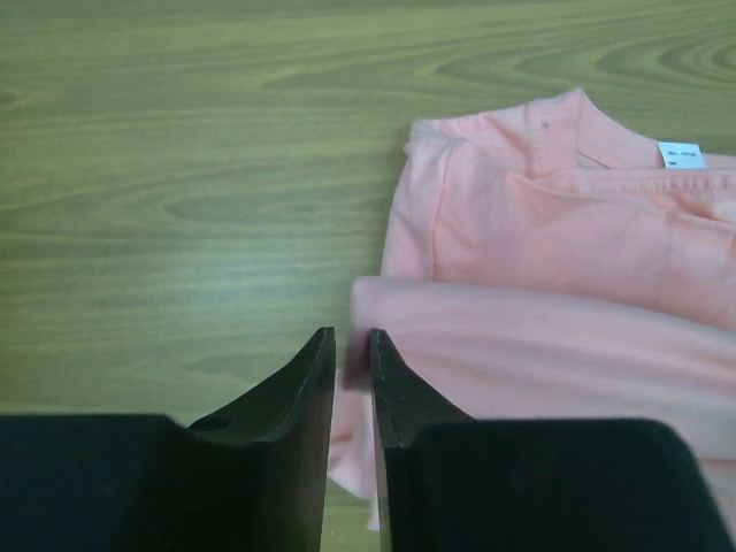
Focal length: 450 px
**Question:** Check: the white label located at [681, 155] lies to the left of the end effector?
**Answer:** nope

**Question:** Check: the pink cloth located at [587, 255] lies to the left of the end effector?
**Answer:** nope

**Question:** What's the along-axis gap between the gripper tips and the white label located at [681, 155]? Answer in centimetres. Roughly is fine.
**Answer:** 13 centimetres

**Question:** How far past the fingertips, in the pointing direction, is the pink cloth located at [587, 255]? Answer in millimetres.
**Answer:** 89 millimetres

